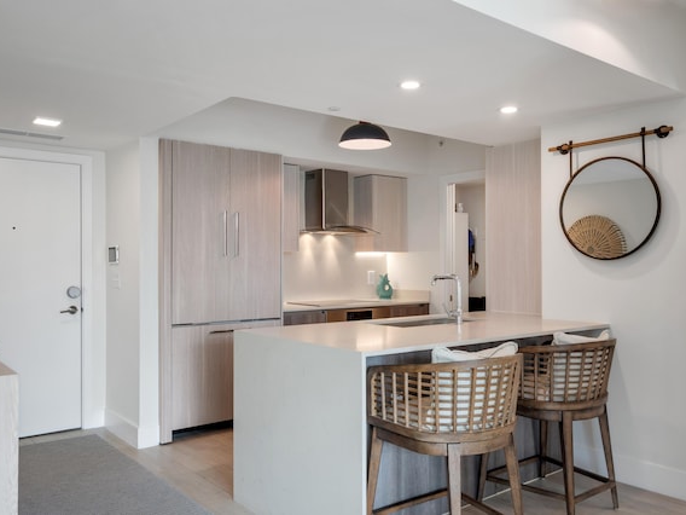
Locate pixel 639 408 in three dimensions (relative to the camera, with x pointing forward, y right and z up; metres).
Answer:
(3.36, 1.66, -0.84)

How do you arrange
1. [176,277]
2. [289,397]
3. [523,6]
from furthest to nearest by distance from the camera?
[176,277] → [289,397] → [523,6]

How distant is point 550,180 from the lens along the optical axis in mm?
3807

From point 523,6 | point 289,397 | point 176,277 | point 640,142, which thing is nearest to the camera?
point 523,6

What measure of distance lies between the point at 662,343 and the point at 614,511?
3.04 ft

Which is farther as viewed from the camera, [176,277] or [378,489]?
[176,277]

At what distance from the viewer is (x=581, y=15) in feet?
8.40

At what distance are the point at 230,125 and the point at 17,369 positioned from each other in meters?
2.31

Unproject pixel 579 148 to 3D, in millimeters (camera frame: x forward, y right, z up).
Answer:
(3639, 1431, 662)

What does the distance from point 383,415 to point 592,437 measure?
1.75m

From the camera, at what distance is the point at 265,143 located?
15.6 feet

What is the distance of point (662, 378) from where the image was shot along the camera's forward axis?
326 centimetres

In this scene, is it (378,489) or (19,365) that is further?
(19,365)

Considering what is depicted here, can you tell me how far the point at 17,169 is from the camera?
4.32 m

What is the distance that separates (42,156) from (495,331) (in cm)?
344

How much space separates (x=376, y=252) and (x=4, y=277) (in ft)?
10.5

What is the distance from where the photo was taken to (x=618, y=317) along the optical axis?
3452 millimetres

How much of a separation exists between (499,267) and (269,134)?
2.07 m

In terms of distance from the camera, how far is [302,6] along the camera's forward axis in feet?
6.82

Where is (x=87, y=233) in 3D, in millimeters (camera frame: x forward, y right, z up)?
(4610, -1941, 179)

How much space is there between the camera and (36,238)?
4.40 metres

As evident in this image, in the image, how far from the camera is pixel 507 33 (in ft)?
7.60

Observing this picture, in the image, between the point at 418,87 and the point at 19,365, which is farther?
the point at 19,365
